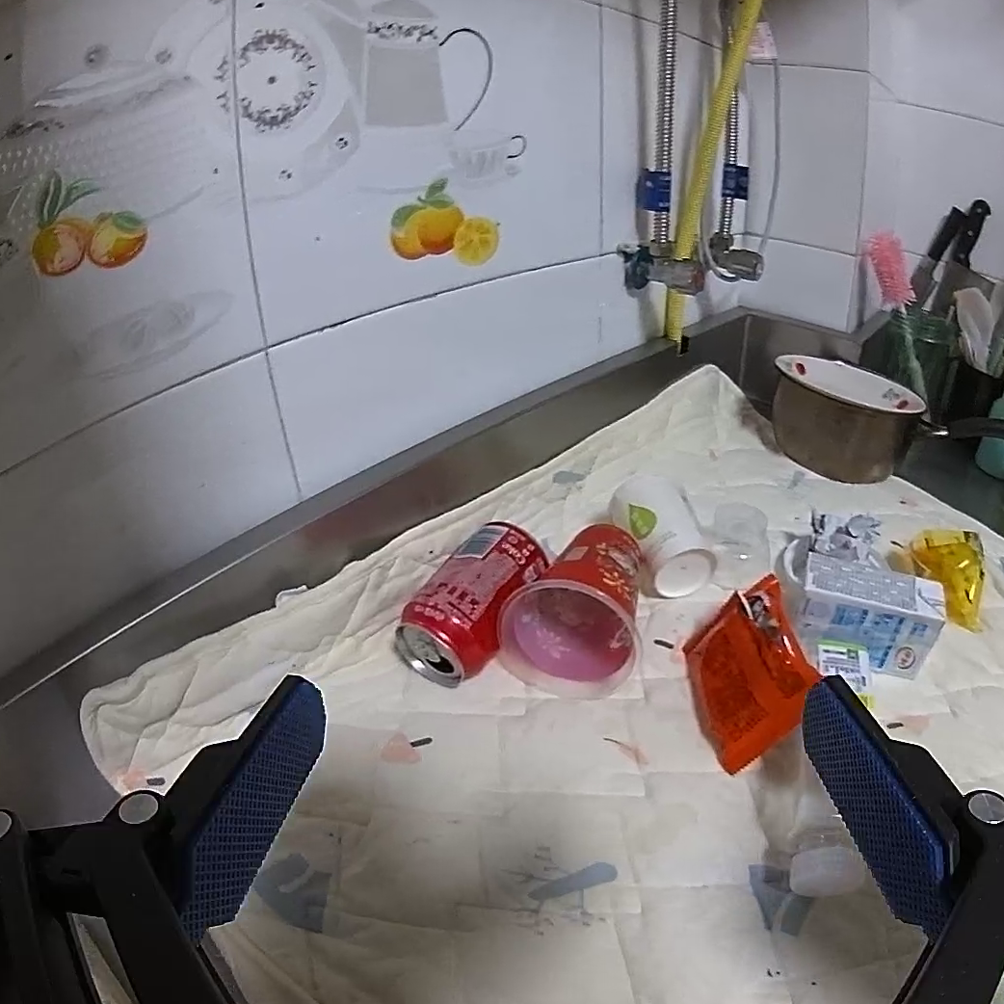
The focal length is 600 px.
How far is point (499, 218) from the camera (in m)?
0.416
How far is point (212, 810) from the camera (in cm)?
6.9
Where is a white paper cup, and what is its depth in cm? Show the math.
Position in the image: (651, 506)
Edges: (631, 479), (696, 590)
Apparent span = sqrt((696 - 631)^2 + (590 - 479)^2) = 129 px
Real span: about 10.4 cm
Depth = focal length * real span / apparent span = 600 * 10.4 / 129 = 48.4 cm
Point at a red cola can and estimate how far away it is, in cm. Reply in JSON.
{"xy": [448, 632], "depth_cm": 35.5}
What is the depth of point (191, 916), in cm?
5.6
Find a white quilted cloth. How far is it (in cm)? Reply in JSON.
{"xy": [528, 902], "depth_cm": 26.3}
